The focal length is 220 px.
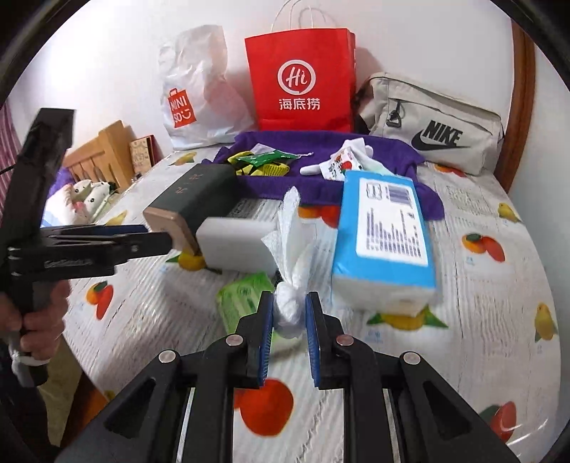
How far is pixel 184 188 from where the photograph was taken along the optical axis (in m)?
0.255

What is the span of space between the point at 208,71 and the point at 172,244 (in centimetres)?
42.6

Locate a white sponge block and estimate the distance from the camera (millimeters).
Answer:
(235,242), 212 millimeters

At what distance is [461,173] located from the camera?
36.3 cm

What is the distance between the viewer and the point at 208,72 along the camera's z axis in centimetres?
35.0

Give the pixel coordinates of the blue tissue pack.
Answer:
(385, 235)

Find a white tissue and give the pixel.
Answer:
(289, 256)

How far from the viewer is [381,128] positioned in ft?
1.295

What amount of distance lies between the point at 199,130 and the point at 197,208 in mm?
335

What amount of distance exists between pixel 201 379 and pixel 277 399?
12.5cm

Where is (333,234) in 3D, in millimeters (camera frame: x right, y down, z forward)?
(54, -9, 265)

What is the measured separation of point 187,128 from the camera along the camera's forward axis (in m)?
0.450

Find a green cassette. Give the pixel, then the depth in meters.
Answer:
(242, 296), 0.182 meters

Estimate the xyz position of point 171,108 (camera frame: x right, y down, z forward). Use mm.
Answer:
(-302, -341, 424)

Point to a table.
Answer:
(481,313)

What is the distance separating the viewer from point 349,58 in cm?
31.7

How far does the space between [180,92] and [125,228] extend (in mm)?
393

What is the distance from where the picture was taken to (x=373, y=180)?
0.766 ft

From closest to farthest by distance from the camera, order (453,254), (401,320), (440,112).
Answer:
(401,320) < (453,254) < (440,112)

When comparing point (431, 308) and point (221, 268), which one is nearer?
point (431, 308)

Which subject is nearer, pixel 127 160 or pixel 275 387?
pixel 275 387

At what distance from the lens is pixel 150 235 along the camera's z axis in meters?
0.145

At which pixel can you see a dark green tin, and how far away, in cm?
(192, 199), 23.6 cm
